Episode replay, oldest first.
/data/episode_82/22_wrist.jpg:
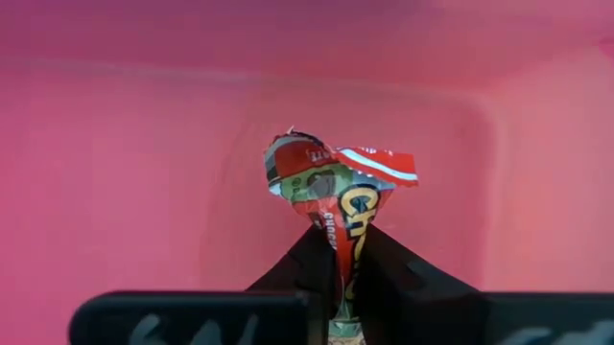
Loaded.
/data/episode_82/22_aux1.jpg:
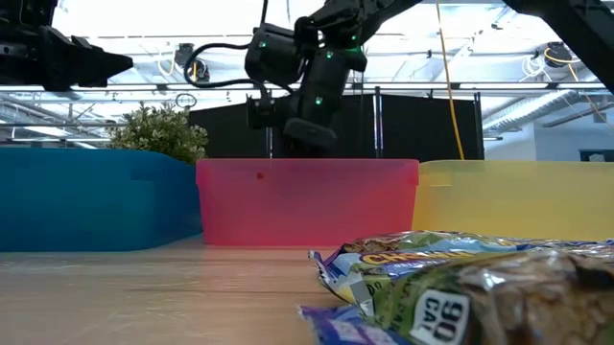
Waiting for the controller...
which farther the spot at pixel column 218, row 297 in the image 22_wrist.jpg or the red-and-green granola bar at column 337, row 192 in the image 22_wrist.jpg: the red-and-green granola bar at column 337, row 192 in the image 22_wrist.jpg
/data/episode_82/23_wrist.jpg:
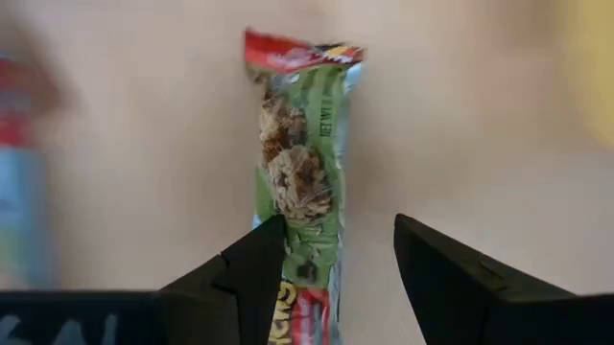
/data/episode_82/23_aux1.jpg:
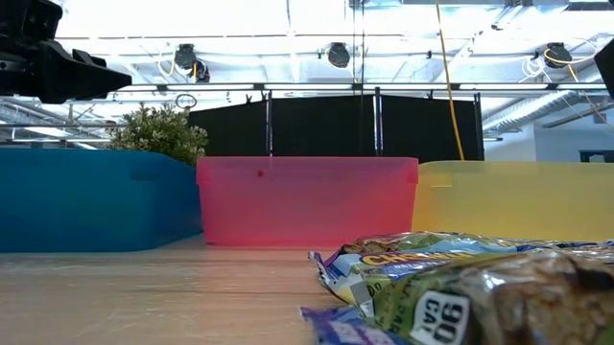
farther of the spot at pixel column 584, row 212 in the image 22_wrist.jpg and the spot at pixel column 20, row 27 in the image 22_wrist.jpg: the spot at pixel column 584, row 212 in the image 22_wrist.jpg
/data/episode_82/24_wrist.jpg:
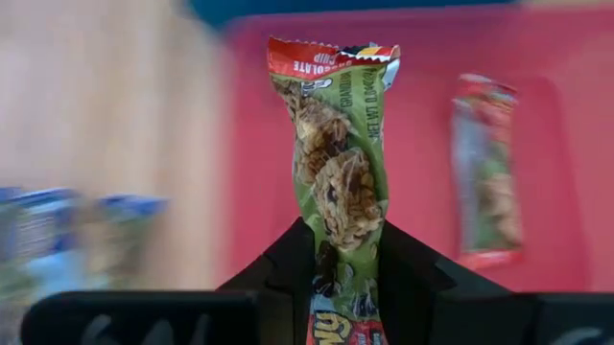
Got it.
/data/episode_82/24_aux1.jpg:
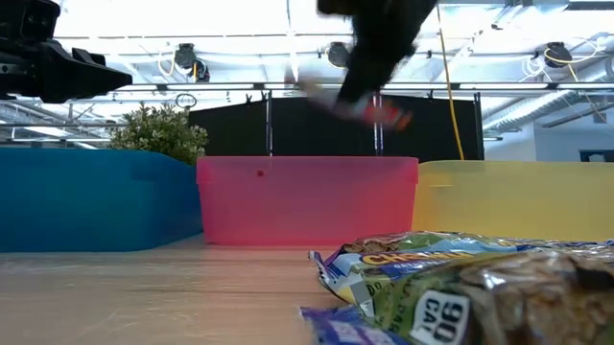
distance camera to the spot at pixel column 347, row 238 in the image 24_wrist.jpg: 9 cm
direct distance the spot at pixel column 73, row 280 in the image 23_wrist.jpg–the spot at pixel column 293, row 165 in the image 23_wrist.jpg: 11 cm
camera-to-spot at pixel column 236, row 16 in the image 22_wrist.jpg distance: 14 cm
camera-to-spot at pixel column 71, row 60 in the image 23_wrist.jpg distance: 11 cm
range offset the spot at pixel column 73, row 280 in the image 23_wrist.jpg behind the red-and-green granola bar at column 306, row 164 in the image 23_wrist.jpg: 3 cm
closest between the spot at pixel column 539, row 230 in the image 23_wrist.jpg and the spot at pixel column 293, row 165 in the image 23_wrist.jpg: the spot at pixel column 293, row 165 in the image 23_wrist.jpg
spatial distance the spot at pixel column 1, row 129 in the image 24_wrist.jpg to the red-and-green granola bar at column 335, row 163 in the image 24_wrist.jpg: 31 cm
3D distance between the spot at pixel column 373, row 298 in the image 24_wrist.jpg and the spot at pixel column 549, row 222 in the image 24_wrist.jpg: 21 cm
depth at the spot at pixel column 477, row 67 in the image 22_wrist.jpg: 15 cm
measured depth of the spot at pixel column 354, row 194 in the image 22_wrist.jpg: 8 cm
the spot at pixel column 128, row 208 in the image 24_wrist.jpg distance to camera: 23 cm
